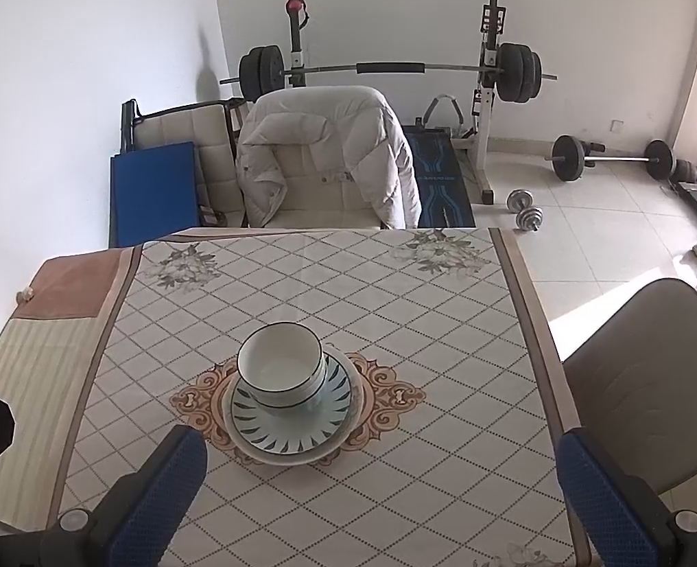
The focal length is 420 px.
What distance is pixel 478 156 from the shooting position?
2237mm

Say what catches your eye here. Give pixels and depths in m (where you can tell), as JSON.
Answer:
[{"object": "grey chair", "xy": [650, 384], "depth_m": 0.592}, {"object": "patterned plate", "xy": [292, 414]}, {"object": "barbell rack", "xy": [383, 68], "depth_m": 1.882}, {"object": "table", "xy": [417, 337], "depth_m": 0.684}]

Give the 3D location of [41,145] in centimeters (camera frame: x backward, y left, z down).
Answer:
(-87.4, 83.3, -38.0)

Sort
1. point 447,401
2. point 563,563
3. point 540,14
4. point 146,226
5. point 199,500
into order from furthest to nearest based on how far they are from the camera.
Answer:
point 540,14 → point 146,226 → point 447,401 → point 199,500 → point 563,563

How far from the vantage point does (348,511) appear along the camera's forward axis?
0.493m

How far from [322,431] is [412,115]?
2175 mm

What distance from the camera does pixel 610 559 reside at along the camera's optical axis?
0.072 m

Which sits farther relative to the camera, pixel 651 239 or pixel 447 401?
pixel 651 239

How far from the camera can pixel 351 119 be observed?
1.228m

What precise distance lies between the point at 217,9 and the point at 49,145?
154.9 cm

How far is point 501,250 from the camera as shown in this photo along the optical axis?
0.819 m

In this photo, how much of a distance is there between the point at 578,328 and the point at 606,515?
5.493 ft

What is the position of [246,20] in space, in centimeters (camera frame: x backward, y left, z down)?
(-200.1, 59.5, -147.9)

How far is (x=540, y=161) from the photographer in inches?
95.98

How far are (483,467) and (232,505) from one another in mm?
350

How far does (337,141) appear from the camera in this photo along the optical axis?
4.172 feet

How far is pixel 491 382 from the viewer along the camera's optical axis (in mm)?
610

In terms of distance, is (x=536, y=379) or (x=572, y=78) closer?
(x=536, y=379)
